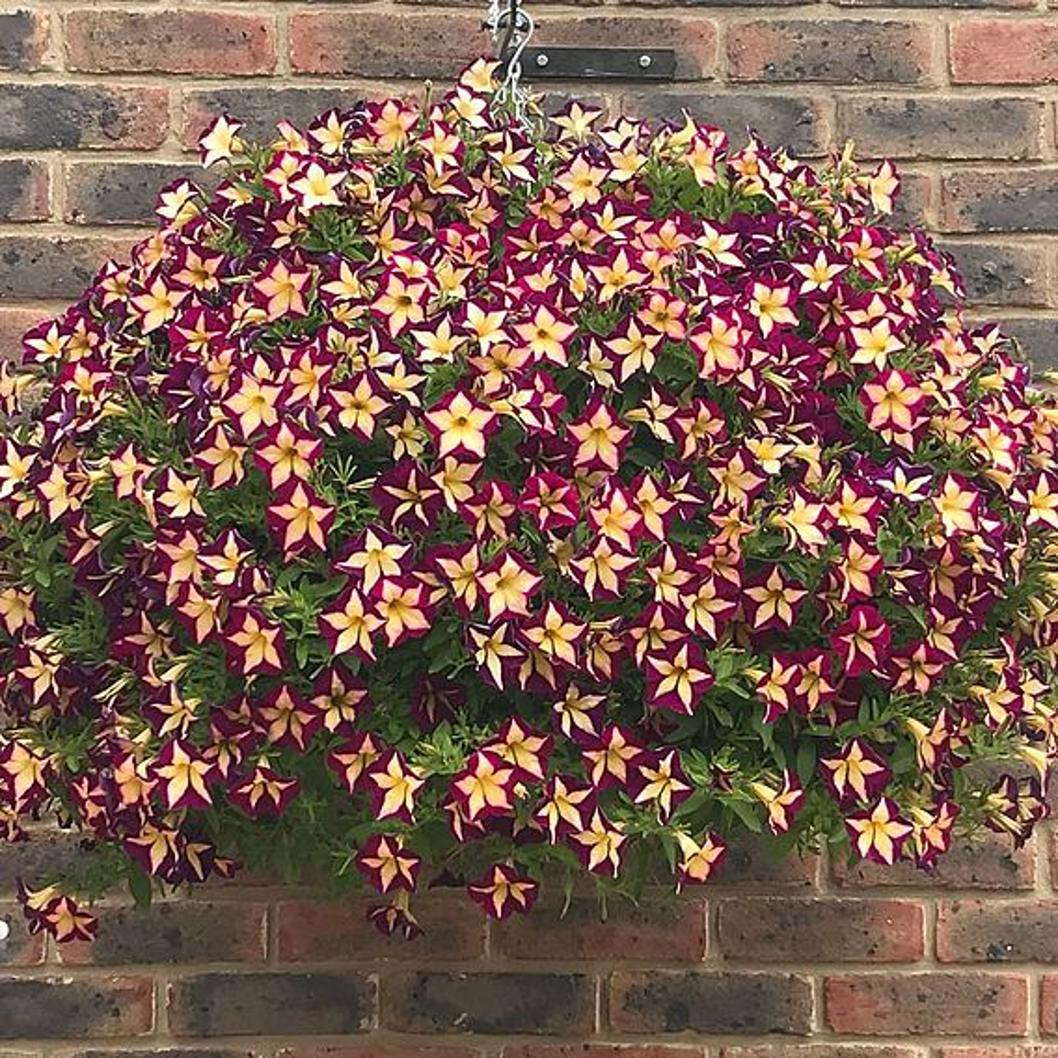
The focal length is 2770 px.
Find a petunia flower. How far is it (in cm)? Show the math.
Pixel: (880, 831)
Endpoints: (867, 809), (895, 861)
Size in pixels = √((895 - 867)² + (861 - 809)²) = 59 px
Actual size ≈ 5.1 cm
Distance from the camera = focal length × actual size / size in pixels = 2770 × 5.1 / 59 = 239.4 cm
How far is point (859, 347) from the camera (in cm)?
242.1
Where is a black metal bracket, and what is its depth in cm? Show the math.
Pixel: (598, 64)
Endpoints: (522, 64), (675, 64)
Size in pixels = 675 - 522 = 153 px
Actual size ≈ 16.7 cm
Distance from the camera = focal length × actual size / size in pixels = 2770 × 16.7 / 153 = 302.3 cm
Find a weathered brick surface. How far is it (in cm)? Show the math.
Pixel: (488, 1003)
Endpoints: (380, 1003), (595, 1004)
Size in pixels = √((595 - 380)² + (1004 - 1003)²) = 215 px
Actual size ≈ 22.6 cm
Distance from the camera = focal length × actual size / size in pixels = 2770 × 22.6 / 215 = 291.2 cm
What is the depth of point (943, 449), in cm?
242.6
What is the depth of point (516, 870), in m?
2.410
